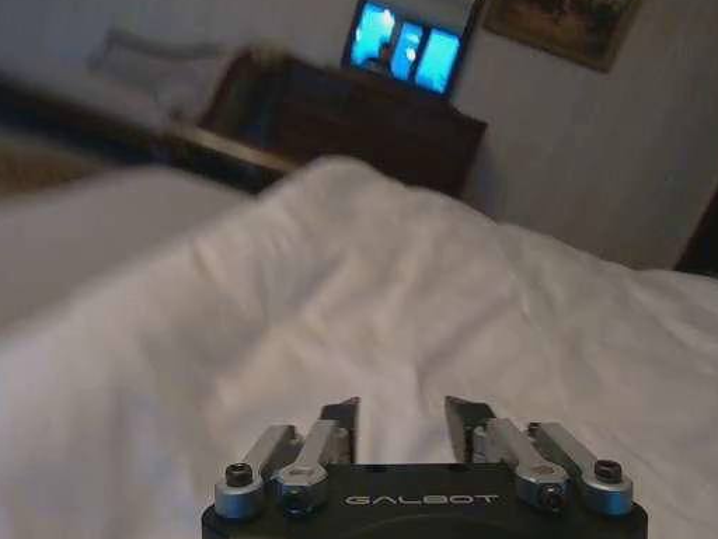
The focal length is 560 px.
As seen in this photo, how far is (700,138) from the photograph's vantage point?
329.9 centimetres

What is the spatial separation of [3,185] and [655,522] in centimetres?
256.5

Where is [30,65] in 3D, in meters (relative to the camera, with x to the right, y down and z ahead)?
(-1.661, -1.030, 2.875)

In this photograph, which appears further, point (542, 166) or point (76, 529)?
point (542, 166)

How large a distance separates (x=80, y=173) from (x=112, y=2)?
1.281 m

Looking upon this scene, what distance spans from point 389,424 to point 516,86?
3255 mm

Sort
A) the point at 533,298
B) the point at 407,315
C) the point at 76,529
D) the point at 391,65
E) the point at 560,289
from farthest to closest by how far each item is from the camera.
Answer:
1. the point at 391,65
2. the point at 560,289
3. the point at 533,298
4. the point at 407,315
5. the point at 76,529

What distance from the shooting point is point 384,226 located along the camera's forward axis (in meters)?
1.101

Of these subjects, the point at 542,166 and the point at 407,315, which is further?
the point at 542,166

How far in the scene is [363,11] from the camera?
10.654ft

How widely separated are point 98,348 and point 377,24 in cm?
326.5

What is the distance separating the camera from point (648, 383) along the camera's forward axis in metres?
0.724

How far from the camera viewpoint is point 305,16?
3297 mm

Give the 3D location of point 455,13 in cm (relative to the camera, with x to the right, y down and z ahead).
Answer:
(55.3, -146.6, 321.2)

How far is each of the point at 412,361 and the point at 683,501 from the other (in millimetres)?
279

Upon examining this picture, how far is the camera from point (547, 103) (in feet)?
10.916

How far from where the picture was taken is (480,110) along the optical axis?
3374 mm

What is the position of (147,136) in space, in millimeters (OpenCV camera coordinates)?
(-1072, -671, 2874)

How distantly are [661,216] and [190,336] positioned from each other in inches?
144.36

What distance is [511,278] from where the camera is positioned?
97.6 centimetres

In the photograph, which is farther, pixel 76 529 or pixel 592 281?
pixel 592 281

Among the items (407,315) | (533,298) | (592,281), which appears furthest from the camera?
(592,281)

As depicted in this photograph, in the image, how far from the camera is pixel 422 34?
3259 millimetres
